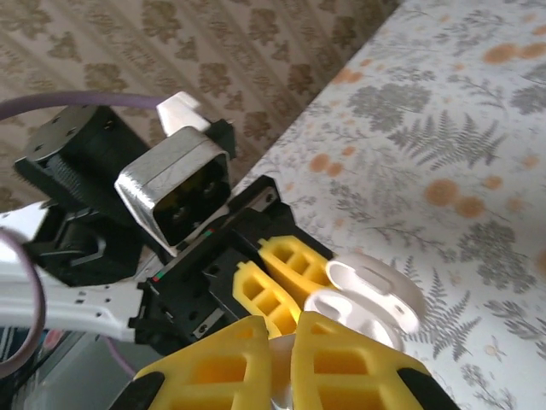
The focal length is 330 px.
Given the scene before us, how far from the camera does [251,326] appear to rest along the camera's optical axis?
3.27 inches

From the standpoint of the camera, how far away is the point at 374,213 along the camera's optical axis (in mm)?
462

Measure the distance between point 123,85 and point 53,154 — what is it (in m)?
0.47

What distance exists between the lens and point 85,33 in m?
0.53

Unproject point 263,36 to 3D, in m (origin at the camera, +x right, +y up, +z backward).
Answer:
(-0.024, 0.334, -0.657)

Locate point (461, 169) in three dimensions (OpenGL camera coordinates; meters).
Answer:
(0.236, 0.045, -0.419)

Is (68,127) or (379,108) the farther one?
(379,108)

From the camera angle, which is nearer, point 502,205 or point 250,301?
point 250,301

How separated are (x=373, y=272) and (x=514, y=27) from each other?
21.63 inches

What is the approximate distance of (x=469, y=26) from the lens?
0.54 meters

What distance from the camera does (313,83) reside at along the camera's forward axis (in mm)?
757

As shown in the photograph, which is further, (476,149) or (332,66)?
(332,66)

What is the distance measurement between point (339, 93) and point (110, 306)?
0.53m

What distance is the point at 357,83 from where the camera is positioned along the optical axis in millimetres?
634

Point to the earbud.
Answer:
(281,368)

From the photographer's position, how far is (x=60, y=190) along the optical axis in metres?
0.20

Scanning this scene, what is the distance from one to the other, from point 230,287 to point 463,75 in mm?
507

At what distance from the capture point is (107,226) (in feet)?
0.78

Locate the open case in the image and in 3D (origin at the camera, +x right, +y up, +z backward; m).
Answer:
(358, 310), at (0.036, -0.045, -0.142)
